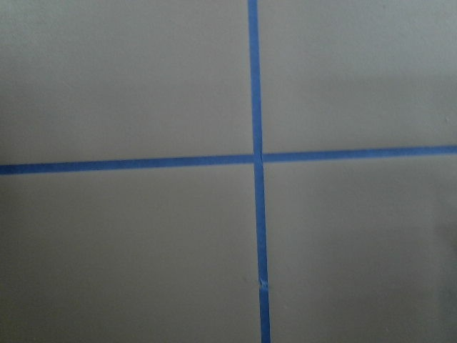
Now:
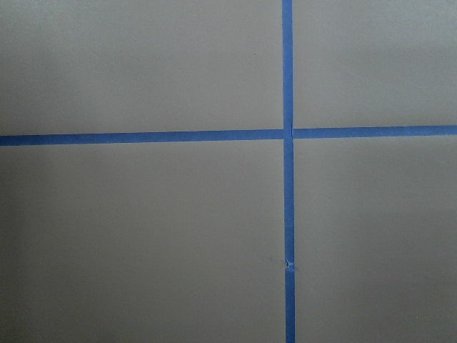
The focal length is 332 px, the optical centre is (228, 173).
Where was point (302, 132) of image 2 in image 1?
[271, 157]
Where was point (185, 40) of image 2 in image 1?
[158, 72]
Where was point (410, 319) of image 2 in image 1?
[379, 332]
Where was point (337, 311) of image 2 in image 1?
[310, 328]
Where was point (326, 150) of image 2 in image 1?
[294, 173]
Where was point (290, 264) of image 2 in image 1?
[263, 283]
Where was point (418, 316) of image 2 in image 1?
[386, 329]
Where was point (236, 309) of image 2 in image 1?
[213, 330]
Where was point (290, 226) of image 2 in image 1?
[263, 247]
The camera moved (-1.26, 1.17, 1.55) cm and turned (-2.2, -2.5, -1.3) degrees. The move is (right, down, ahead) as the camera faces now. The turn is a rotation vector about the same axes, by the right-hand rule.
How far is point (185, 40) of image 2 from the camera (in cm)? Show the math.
In image 1: (158, 72)
Lens distortion: small
Corrected for the turn = (158, 72) rotated by (2.2, 2.5, 1.3) degrees = (175, 57)
Disparity in y = 57 - 40 = 17 px
Pixels from centre = 57 - 173 = -116 px
Depth = (focal length * move down - pixels from centre * move ahead) / disparity = (332 * 1.17 - (-116) * 1.55) / 17 = (388.44 - (-179.8)) / 17 = 568.24 / 17 = 33.4 cm
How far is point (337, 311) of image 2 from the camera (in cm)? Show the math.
In image 1: (310, 328)
Lens distortion: small
Corrected for the turn = (310, 328) rotated by (2.2, 2.5, 1.3) degrees = (321, 316)
Disparity in x = 321 - 337 = -16 px
Pixels from centre = 321 - 228 = 93 px
Depth = (focal length * move right - pixels from centre * move ahead) / disparity = (332 * (-1.26) - 93 * 1.55) / (-16) = (-418.32 - 144.15) / (-16) = -562.47 / (-16) = 35.2 cm
